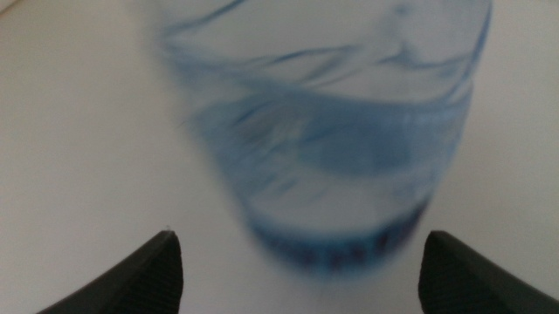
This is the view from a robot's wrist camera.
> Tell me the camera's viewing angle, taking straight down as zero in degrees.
approximately 31°
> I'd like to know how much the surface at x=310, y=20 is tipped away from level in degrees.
approximately 0°
